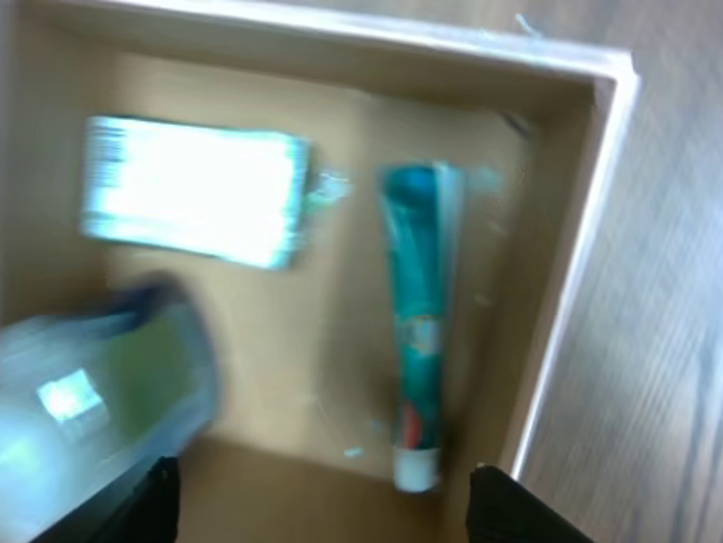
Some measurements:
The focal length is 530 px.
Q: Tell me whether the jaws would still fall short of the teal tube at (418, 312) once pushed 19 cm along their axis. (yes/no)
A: No
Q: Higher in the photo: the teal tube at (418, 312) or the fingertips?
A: The teal tube at (418, 312)
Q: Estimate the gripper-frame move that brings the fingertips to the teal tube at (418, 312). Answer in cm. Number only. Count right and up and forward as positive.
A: 4.3, -3.6, 13.5
